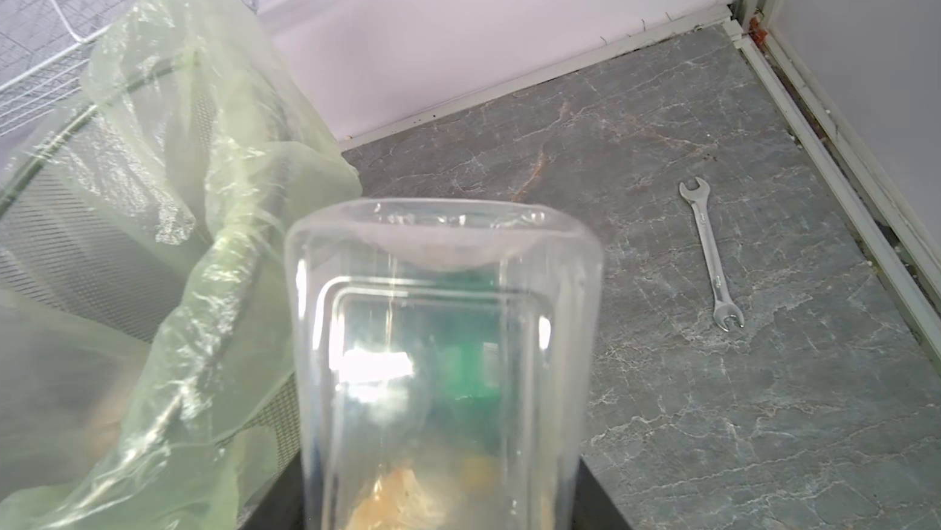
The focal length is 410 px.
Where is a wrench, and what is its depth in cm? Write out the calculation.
Pixel: (726, 308)
Endpoints: (694, 189), (729, 318)
Span in the image = sqrt((729 - 694)**2 + (318 - 189)**2) = 134 px
True span ~ 11.3 cm
Distance from the camera = focal length * true span / span in the image = 410 * 11.3 / 134 = 34.6 cm
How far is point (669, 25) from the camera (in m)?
0.499
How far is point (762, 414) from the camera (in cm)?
30.2
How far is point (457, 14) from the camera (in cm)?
47.6
